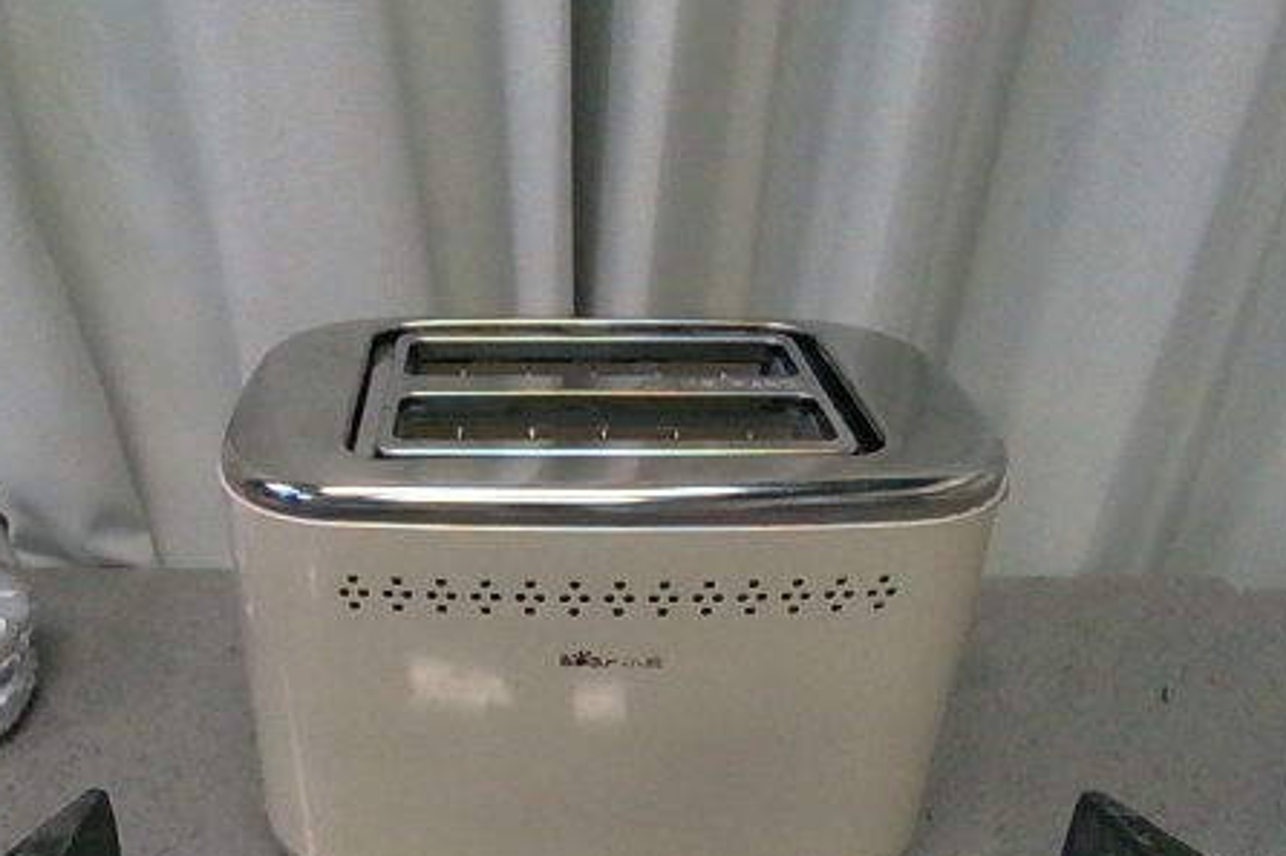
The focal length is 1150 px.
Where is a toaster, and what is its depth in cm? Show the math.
Location: (612, 635)
Opposite edges: (243, 612), (970, 612)
Size in the image = 970 − 243 = 727 px
Actual size ≈ 23.3 cm
Depth = focal length × actual size / size in the image = 1150 × 23.3 / 727 = 36.9 cm
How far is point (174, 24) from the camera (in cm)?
49.7
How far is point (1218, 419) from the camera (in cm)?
61.3
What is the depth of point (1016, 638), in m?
0.588
